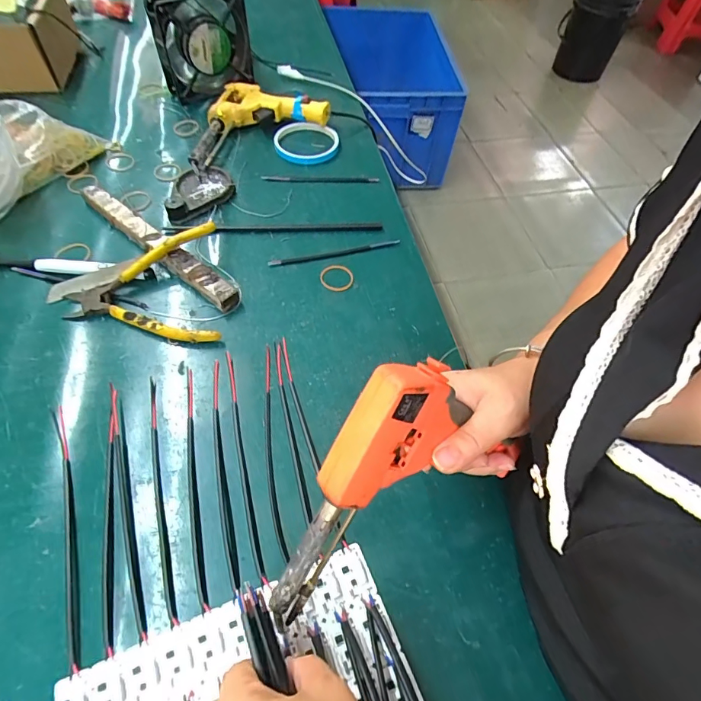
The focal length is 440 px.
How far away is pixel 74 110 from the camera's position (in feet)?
1.81

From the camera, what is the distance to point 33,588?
287 millimetres

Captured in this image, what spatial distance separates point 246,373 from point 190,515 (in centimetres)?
12.2

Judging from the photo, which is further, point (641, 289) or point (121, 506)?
point (121, 506)

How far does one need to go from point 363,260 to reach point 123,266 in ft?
0.78

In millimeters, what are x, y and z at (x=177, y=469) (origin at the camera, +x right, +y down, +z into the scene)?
(-133, 92, 335)

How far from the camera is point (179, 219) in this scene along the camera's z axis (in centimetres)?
47.0

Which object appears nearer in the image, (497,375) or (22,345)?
(497,375)

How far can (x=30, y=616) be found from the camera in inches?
10.98

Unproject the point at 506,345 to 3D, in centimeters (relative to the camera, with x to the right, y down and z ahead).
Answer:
(47.1, -1.5, 131.8)

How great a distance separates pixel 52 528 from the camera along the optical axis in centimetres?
30.7

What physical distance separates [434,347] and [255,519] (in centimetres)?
21.4

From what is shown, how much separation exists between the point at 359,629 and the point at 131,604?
0.15 metres

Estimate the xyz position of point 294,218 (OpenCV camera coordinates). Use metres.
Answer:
(-0.064, -0.150, 0.495)

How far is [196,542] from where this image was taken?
0.31 m

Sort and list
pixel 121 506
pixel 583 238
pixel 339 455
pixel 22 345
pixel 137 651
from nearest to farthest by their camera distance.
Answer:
pixel 339 455
pixel 137 651
pixel 121 506
pixel 22 345
pixel 583 238

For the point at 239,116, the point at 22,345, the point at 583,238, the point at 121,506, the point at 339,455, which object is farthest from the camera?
the point at 583,238

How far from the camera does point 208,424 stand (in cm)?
35.5

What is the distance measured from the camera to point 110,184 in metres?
0.50

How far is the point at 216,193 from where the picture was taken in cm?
49.5

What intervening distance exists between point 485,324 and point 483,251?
43.8cm

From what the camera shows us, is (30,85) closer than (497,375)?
No

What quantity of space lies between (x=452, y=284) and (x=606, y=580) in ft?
4.36
